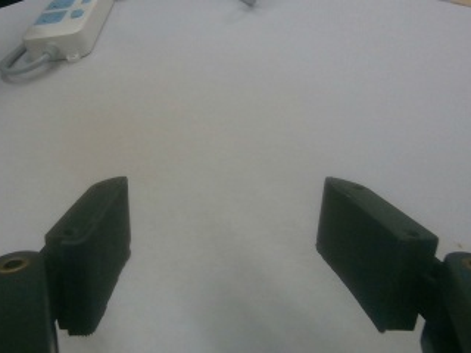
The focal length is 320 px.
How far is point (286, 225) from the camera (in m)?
0.189
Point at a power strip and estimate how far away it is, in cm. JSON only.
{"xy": [65, 28], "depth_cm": 34.4}
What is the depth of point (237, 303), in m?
0.163
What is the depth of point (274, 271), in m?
0.172
